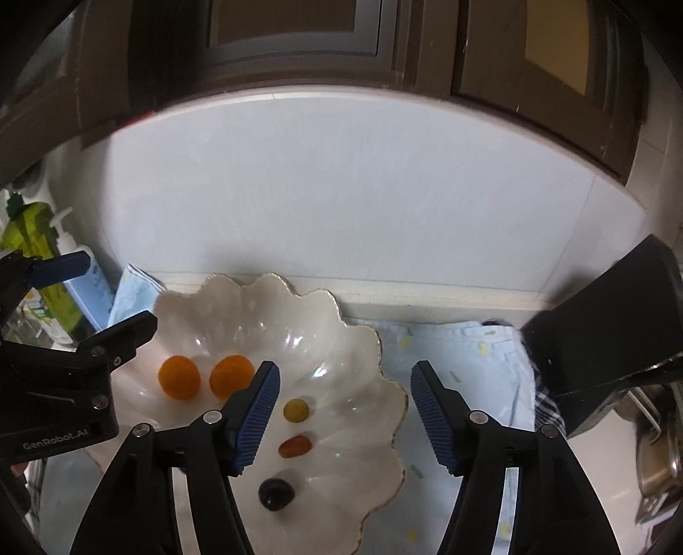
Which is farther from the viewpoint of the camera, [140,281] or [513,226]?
[140,281]

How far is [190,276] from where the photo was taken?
11.10 inches

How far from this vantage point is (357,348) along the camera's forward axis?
0.225 meters

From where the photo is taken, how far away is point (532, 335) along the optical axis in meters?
0.285

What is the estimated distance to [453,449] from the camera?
0.217 feet

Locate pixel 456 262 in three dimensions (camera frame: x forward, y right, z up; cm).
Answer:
(26.7, 12.2, 3.4)

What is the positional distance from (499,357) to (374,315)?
6.07 inches

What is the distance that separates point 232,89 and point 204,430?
0.951 ft

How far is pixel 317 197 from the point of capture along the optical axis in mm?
220

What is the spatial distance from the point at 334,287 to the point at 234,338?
0.123 metres

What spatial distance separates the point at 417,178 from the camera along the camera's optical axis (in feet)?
0.672

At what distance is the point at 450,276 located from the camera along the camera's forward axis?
0.281 metres

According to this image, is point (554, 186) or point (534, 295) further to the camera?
point (534, 295)

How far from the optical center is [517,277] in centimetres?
27.9

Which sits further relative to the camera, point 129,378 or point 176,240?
point 176,240

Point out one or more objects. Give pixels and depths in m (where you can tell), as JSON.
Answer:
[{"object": "red tomato", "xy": [295, 445], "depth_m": 0.192}, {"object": "dark grape", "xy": [276, 493], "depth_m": 0.152}, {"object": "white scalloped bowl", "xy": [341, 341], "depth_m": 0.235}, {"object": "black box", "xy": [605, 333]}, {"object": "yellow tomato", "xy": [296, 410], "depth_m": 0.211}, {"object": "light blue cloth", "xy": [461, 354], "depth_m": 0.271}]

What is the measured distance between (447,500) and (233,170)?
0.348 m

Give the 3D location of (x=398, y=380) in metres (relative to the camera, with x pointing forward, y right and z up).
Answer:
(0.257, 0.054, -0.089)
